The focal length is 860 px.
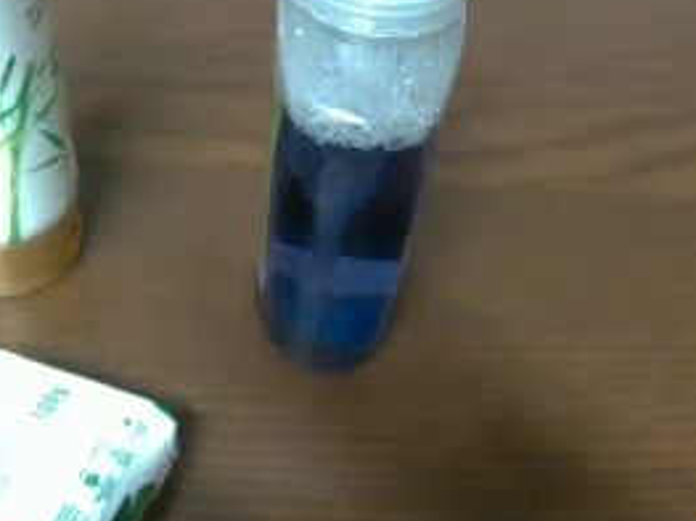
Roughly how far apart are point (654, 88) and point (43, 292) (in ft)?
0.878

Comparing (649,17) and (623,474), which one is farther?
(649,17)

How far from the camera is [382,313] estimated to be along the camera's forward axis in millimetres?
251

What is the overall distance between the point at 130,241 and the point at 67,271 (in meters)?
0.024

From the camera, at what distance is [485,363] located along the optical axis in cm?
27.1

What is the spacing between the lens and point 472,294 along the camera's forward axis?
0.288 metres

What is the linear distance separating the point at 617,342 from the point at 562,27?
0.581ft

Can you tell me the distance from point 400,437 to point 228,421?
0.163 feet

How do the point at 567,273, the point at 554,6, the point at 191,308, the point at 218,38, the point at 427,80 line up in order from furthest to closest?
the point at 554,6 → the point at 218,38 → the point at 567,273 → the point at 191,308 → the point at 427,80

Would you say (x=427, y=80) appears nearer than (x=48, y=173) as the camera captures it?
Yes

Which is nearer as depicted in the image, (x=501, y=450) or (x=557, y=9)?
(x=501, y=450)

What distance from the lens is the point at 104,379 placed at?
247 millimetres

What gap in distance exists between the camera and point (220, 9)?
0.378m

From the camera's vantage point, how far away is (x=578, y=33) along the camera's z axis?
0.402 meters

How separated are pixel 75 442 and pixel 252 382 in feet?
0.215

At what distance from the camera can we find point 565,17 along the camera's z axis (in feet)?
1.341

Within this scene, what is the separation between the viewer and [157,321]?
10.38 inches

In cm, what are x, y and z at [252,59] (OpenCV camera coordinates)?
(-4.0, -8.4, 35.8)

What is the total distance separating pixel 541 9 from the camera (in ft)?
1.345

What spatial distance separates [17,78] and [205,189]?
10.6 centimetres

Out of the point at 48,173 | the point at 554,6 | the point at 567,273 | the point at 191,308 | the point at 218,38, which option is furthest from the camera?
the point at 554,6

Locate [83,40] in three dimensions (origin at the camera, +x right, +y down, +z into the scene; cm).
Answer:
(-11.1, -9.2, 35.1)

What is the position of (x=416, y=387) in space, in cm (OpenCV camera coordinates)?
(2.0, 3.8, 26.1)
